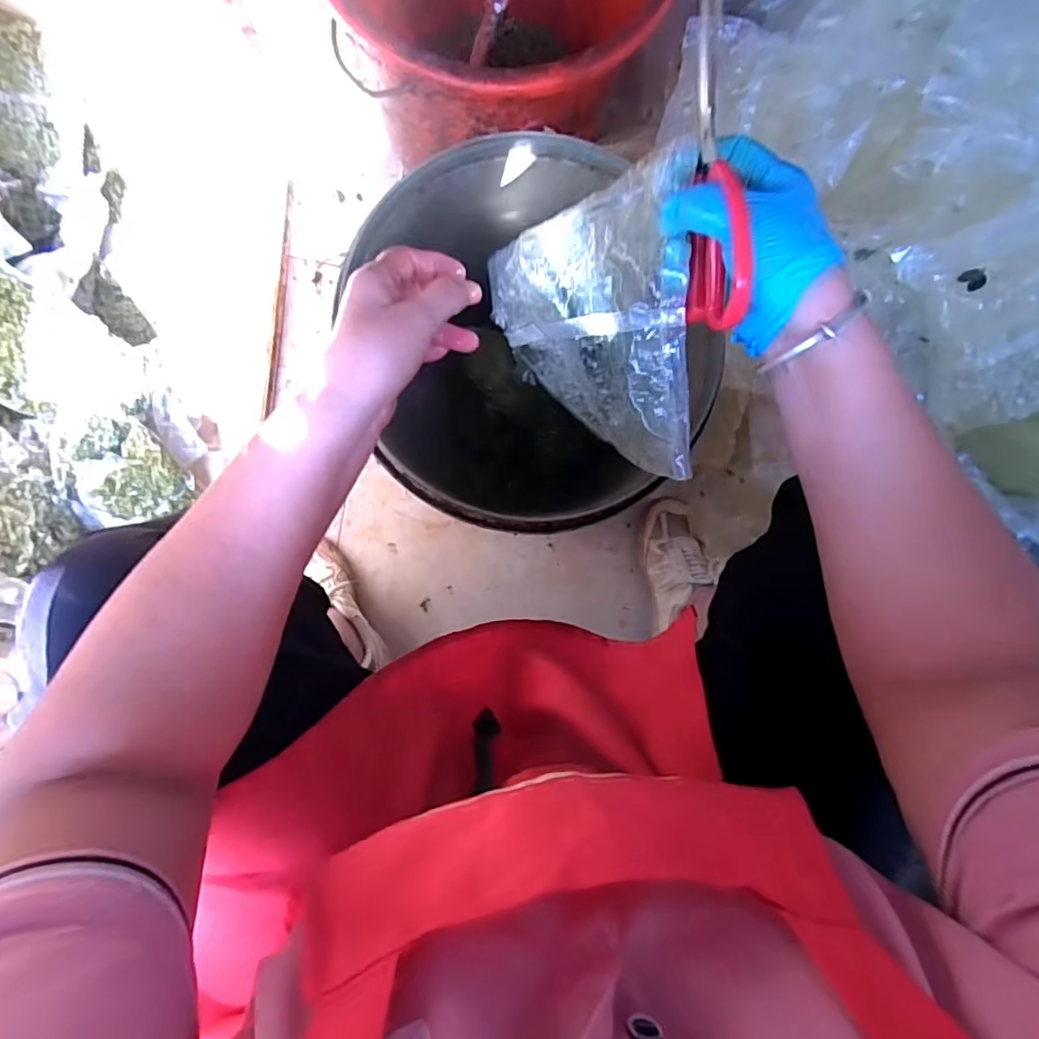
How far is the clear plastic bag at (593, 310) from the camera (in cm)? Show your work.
Opposite edges: (679, 139), (673, 479)
Actual size ≈ 23.6 cm
Apparent size = √((679 - 673)² + (479 - 139)²) = 340 px
Focal length ≈ 570 px
Depth = focal length · actual size / apparent size = 570 · 23.6 / 340 = 39.6 cm
